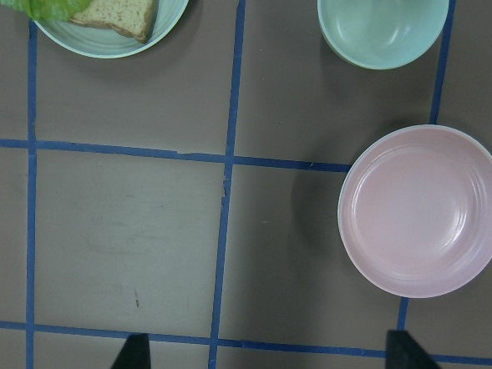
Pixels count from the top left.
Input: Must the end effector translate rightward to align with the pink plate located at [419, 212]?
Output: Yes.
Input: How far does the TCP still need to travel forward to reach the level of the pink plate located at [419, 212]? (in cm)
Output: 32.7 cm.
